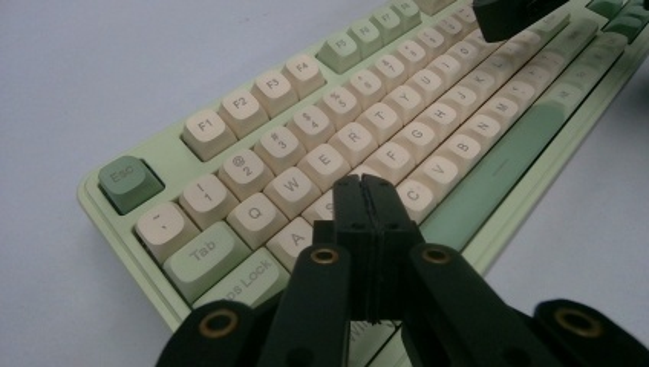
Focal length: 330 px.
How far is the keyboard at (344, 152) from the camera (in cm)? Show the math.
True size ≈ 26.7 cm
Endpoints: (80, 201), (609, 104)
Size in the image = √((609 − 80)² + (201 − 104)²) = 538 px
Depth = focal length × true size ÷ size in the image = 330 × 26.7 ÷ 538 = 16.4 cm
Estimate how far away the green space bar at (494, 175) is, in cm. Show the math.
True size ≈ 1.7 cm
Endpoints: (480, 162), (509, 189)
Size in the image = √((509 − 480)² + (189 − 162)²) = 40 px
Depth = focal length × true size ÷ size in the image = 330 × 1.7 ÷ 40 = 14.0 cm
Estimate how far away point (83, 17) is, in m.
0.25
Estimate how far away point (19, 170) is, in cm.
17.3
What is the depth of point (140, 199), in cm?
13.0
